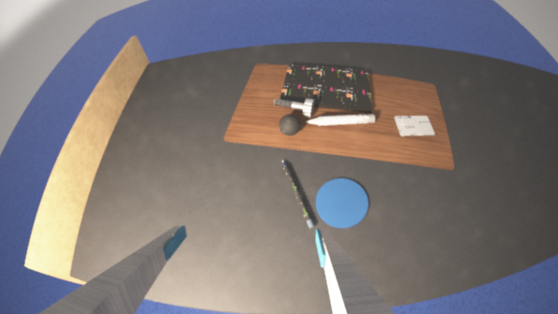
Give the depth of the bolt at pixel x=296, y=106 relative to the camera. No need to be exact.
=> It's roughly 51 centimeters from the lens.
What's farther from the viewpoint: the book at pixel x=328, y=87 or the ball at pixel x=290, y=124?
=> The book is the more distant one.
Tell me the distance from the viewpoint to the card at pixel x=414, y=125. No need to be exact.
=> About 48 centimeters from the camera.
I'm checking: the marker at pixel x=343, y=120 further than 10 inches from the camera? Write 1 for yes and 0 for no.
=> 1
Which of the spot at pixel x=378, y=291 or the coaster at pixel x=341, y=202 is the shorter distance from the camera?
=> The spot at pixel x=378, y=291, I think.
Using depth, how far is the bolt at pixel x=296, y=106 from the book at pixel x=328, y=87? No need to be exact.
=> Roughly 10 centimeters.
